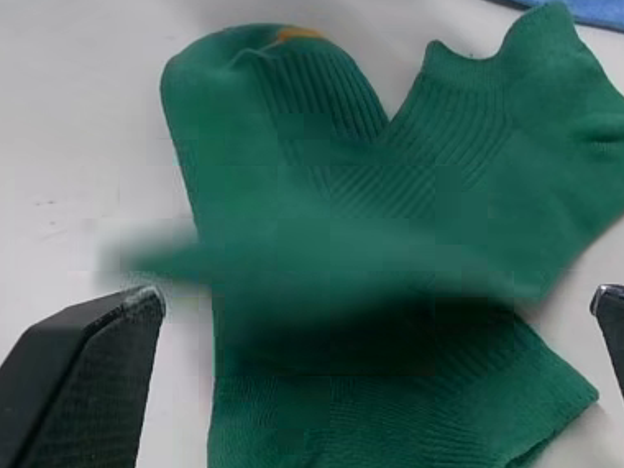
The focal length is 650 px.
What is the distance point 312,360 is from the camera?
0.170 m

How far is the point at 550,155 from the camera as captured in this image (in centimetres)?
21.4

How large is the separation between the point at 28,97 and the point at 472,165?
0.177 metres

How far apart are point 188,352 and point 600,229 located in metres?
0.129

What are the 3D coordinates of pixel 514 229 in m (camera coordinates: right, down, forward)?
(0.062, -0.001, 0.195)

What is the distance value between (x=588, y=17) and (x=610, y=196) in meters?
0.101

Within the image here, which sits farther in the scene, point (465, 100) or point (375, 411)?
point (465, 100)

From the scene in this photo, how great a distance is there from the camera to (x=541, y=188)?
205 millimetres

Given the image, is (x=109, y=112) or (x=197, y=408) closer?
(x=197, y=408)

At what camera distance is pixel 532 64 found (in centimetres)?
23.2

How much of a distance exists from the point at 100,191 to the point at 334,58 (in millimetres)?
98

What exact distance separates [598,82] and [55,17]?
0.236 m

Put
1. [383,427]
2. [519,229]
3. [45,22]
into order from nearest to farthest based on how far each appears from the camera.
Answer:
[383,427] < [519,229] < [45,22]

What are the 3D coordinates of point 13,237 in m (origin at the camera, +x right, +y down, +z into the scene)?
(-0.099, 0.001, 0.214)

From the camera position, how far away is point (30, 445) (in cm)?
6.1

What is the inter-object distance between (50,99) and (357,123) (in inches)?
4.92

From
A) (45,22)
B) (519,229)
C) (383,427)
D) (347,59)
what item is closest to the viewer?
(383,427)

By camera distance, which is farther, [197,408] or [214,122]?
[214,122]

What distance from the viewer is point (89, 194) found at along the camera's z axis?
224mm

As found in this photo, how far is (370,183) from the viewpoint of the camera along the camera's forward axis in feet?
0.691

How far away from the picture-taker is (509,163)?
0.212m

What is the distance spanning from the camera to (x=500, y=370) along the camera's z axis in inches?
6.46

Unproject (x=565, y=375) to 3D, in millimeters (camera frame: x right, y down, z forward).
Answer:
(64, 36, 160)
